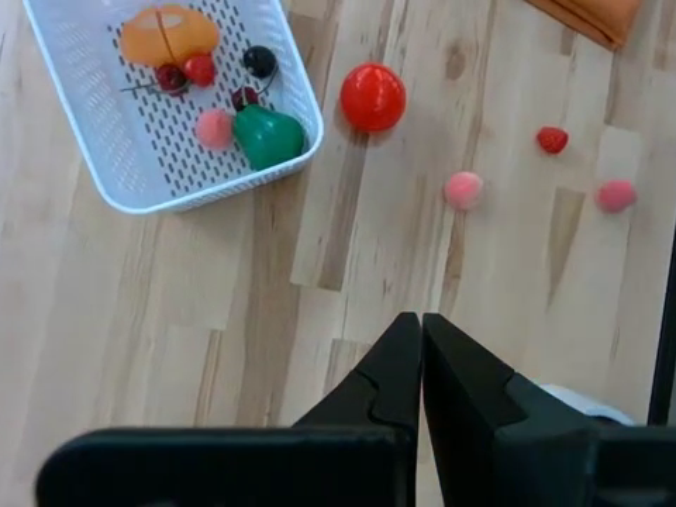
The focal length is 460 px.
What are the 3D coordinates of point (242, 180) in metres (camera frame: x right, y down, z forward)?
(-0.061, -0.047, 0.306)

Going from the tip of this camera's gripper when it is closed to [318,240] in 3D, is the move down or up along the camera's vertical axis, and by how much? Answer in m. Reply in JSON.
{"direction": "up", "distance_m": 0.031}

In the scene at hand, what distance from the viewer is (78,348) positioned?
0.377 m

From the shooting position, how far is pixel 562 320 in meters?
0.407

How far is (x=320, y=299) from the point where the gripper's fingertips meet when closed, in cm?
28.7

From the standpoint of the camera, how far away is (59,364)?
1.232ft

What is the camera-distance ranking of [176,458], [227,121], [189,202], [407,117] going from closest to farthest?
[176,458], [189,202], [227,121], [407,117]

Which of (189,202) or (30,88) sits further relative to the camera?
(30,88)

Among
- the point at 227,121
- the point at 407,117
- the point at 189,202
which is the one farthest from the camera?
the point at 407,117

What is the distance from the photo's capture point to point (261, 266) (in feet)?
1.276

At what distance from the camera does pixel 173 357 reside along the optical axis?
382mm

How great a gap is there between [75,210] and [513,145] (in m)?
0.374

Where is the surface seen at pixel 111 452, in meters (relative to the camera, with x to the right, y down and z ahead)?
(-0.017, 0.015, 0.036)

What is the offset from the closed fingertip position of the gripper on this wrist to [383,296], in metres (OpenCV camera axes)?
(0.019, 0.017, 0.288)

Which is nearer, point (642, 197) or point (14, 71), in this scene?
point (14, 71)

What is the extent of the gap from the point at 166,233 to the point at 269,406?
0.165m

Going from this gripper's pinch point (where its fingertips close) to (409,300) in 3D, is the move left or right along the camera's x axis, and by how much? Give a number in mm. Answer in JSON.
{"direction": "right", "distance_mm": 41}

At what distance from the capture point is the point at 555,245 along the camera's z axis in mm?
408

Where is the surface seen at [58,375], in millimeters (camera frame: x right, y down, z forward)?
(-215, 95, 375)

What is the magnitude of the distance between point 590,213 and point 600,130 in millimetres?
82

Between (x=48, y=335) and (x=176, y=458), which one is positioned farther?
(x=48, y=335)

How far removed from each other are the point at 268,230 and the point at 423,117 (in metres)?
0.169

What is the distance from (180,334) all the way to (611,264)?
39.4cm

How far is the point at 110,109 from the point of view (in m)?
0.367

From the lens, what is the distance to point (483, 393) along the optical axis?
0.213 feet

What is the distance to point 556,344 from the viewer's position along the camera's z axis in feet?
1.331

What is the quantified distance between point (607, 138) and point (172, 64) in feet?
1.291
